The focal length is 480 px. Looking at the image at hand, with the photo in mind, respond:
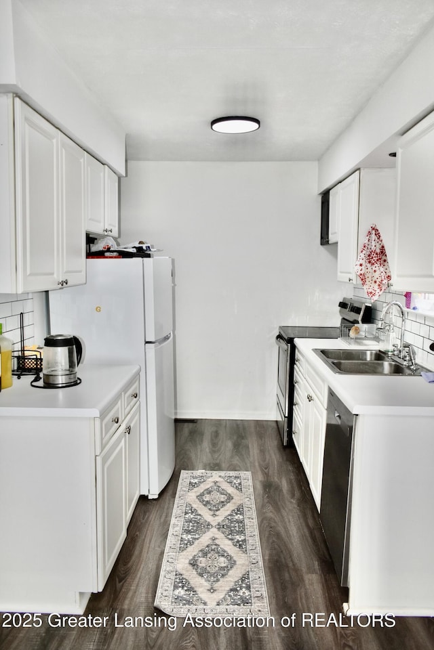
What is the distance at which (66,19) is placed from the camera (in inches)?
73.9

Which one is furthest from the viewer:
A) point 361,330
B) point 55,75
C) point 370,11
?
point 361,330

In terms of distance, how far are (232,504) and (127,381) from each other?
1.06 m

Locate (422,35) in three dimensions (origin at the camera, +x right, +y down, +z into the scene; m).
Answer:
(0.84, -1.18, 1.94)

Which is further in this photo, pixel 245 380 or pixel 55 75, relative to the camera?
pixel 245 380

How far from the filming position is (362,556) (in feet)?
6.54

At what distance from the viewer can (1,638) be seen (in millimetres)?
1861

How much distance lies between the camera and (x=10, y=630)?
6.27 ft

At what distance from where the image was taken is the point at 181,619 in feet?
6.50

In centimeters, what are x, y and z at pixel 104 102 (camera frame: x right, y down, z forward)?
(-66, -131, 280)

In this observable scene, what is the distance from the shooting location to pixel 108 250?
293 centimetres

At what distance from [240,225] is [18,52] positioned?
2.74 m

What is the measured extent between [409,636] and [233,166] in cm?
364

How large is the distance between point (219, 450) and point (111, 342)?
1.43 metres

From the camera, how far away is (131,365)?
2824 millimetres

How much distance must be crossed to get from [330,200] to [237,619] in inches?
122

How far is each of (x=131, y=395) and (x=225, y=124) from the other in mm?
1817

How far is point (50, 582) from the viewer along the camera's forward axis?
6.61 ft

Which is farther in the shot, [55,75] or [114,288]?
[114,288]

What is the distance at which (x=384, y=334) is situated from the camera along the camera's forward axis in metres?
3.30

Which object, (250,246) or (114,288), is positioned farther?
(250,246)

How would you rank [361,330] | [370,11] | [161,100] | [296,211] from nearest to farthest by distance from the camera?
[370,11] < [161,100] < [361,330] < [296,211]

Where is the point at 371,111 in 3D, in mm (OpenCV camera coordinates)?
(862, -1191, 2658)
